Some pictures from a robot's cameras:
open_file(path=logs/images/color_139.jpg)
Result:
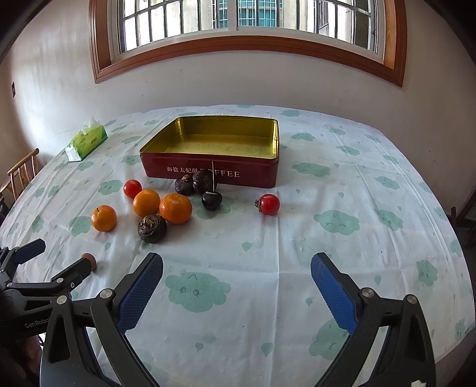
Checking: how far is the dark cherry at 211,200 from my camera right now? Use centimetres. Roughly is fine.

24

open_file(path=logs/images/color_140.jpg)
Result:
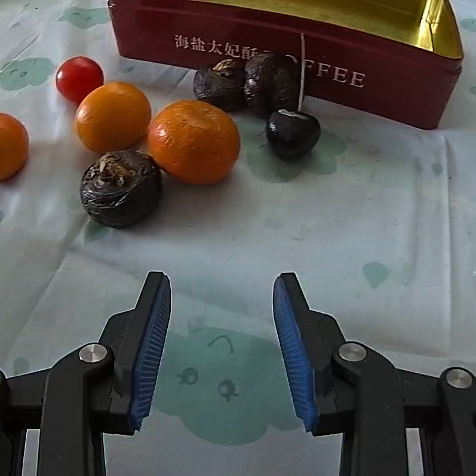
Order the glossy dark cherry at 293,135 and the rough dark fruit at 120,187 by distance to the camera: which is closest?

rough dark fruit

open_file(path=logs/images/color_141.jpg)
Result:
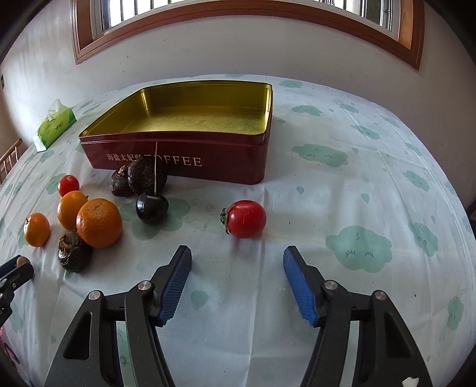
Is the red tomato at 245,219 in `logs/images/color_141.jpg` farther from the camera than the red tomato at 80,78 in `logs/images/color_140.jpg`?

no

